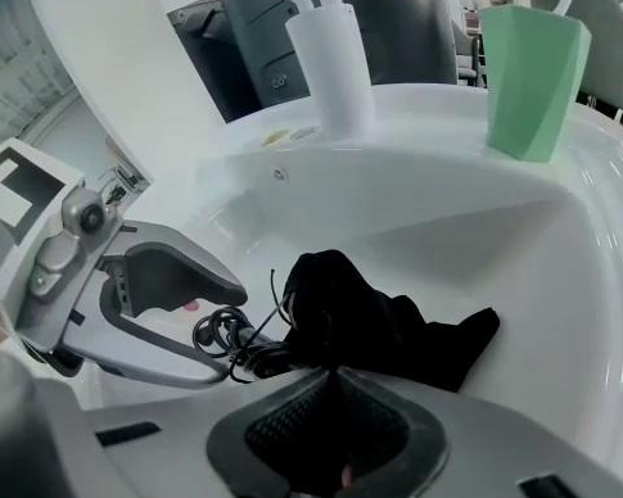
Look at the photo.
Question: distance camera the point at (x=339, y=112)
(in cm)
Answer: around 15.4cm

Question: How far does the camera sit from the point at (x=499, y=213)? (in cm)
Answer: around 10.1cm

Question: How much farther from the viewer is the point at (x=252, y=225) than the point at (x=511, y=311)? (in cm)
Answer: around 21.1cm

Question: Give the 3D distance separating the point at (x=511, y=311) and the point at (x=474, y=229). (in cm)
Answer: around 9.6cm

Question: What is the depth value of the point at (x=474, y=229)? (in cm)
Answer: around 12.2cm

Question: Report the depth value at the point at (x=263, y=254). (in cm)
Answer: around 32.1cm

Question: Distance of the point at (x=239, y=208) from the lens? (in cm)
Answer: around 31.7cm

